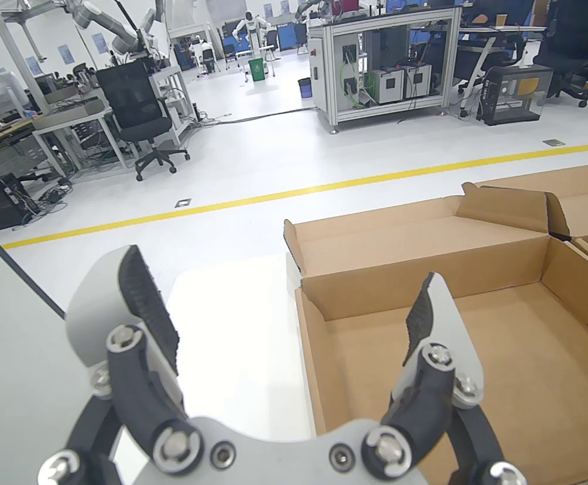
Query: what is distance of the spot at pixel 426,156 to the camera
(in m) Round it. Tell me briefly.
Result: About 2.3 m from the camera.
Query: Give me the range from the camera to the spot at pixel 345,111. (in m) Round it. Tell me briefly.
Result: Roughly 3.0 m from the viewpoint.
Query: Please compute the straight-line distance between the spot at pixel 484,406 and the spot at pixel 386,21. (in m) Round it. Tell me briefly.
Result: It comes to 3.2 m.
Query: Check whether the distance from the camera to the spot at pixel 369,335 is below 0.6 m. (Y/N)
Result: Y.
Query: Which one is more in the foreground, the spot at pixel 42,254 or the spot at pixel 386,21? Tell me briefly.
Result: That would be the spot at pixel 42,254.
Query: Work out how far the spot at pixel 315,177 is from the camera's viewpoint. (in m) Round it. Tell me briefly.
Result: About 2.3 m.
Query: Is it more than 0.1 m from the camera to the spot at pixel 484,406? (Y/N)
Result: Y.
